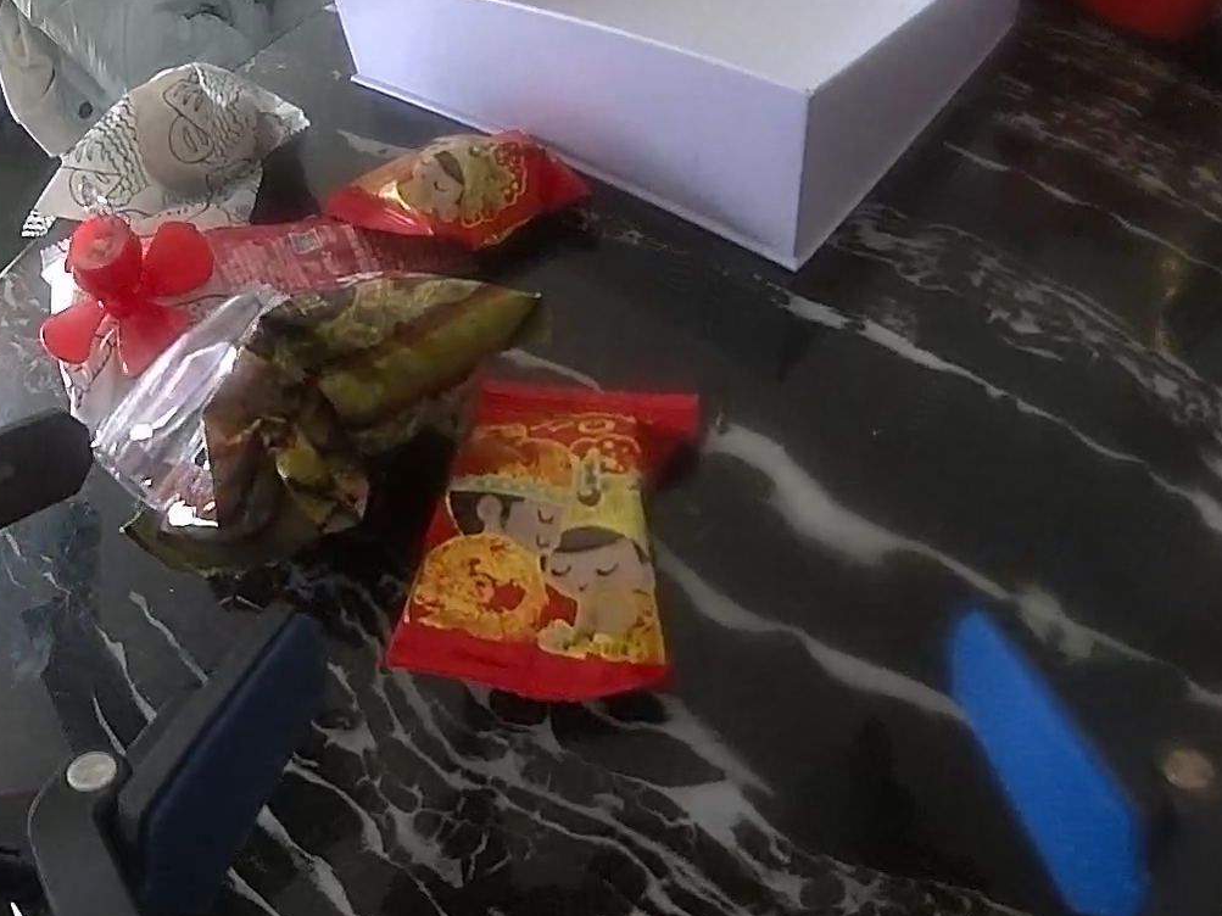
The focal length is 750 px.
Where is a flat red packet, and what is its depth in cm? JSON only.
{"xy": [542, 548], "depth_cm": 14.7}
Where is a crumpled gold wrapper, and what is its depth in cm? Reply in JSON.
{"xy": [366, 390], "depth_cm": 13.7}
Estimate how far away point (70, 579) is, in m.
0.17
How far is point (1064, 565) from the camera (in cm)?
15.2
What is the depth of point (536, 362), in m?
0.20
